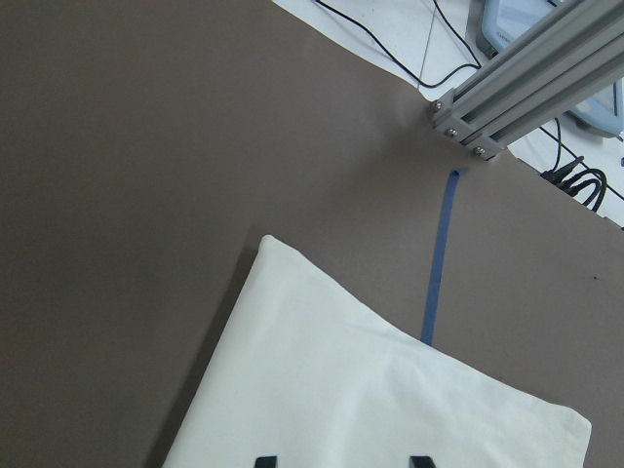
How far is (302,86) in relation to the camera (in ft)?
1.139

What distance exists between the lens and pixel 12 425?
0.203 m

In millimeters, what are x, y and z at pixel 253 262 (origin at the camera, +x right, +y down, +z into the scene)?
(-36, 16, 282)

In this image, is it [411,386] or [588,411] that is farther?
[588,411]

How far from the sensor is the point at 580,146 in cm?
71.0

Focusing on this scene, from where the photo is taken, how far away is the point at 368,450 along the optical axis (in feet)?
0.906

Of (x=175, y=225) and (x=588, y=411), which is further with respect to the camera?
(x=588, y=411)

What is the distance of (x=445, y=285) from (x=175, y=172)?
0.212m

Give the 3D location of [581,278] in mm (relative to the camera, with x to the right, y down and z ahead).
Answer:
(255, 40, 429)

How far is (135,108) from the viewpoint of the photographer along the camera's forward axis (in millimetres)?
280

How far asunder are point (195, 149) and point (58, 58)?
0.308ft

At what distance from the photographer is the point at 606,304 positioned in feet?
1.424

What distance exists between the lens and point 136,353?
0.236 m

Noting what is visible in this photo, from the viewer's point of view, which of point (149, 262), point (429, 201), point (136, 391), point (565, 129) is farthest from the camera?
point (565, 129)

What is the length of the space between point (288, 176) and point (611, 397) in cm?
34.4

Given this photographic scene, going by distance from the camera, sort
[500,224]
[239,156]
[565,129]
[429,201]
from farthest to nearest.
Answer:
1. [565,129]
2. [500,224]
3. [429,201]
4. [239,156]

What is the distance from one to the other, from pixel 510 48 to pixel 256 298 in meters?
0.259

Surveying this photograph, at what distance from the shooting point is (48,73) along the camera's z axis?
26.2cm

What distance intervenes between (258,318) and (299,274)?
0.134ft

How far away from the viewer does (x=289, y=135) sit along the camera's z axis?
32.6 centimetres

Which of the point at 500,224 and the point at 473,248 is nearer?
the point at 473,248

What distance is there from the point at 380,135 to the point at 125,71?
193mm

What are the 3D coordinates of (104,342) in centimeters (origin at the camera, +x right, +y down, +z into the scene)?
(-10.6, 5.4, 23.1)
